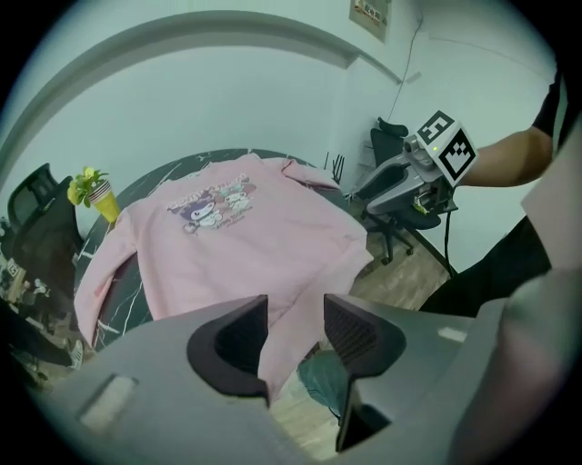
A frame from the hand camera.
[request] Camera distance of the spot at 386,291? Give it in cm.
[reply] 87.4 centimeters
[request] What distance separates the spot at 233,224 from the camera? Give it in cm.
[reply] 23.3 centimeters
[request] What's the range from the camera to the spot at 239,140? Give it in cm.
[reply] 80.1 centimeters
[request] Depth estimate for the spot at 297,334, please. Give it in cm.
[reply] 12.6 centimeters
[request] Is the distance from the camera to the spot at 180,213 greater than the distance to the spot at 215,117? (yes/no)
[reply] no
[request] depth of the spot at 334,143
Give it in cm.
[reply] 110.9 centimeters
